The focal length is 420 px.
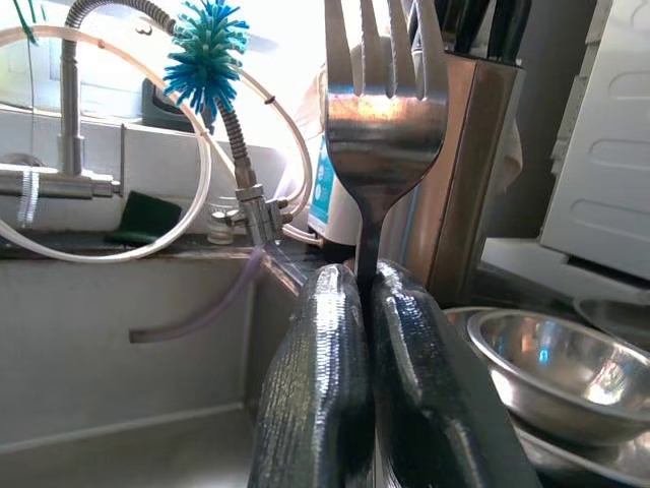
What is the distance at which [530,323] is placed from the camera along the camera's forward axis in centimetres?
29.5

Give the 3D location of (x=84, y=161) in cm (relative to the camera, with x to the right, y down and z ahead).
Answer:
(-25.5, -8.5, 42.1)

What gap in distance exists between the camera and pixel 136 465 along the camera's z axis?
0.45 meters

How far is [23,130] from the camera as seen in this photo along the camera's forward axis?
0.42 m

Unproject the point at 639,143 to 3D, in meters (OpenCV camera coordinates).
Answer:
(0.400, -0.126, 0.514)

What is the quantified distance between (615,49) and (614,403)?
0.51 meters

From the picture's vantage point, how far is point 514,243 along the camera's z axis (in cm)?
65.0

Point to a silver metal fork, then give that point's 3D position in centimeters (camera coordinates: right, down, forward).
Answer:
(383, 113), at (1.3, -3.1, 9.6)

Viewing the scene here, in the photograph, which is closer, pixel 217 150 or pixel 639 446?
pixel 639 446

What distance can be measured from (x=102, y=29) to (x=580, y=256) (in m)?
0.65

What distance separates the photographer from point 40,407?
44.7 centimetres

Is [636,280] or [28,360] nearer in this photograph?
[28,360]

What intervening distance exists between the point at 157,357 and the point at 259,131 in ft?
1.06

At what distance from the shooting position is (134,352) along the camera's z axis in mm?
479

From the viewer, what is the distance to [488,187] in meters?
0.39

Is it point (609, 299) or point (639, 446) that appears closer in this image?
point (639, 446)

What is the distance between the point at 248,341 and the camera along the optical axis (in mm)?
533

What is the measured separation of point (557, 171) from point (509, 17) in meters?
0.33
